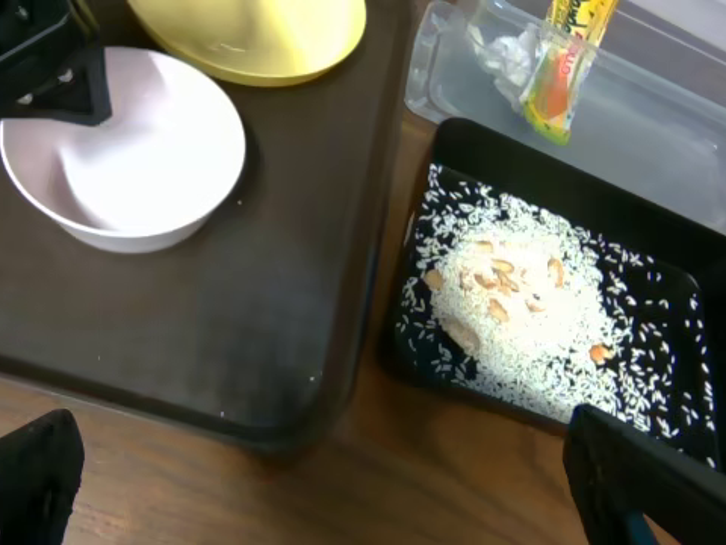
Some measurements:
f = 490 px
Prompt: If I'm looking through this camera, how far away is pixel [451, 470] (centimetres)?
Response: 28.7 cm

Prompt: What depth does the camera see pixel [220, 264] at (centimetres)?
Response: 28.3 cm

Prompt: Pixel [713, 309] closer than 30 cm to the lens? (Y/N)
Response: N

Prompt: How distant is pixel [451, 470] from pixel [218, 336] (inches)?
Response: 6.0 in

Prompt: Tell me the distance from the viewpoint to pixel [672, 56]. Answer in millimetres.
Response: 434 mm

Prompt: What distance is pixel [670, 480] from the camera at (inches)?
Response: 2.7 in

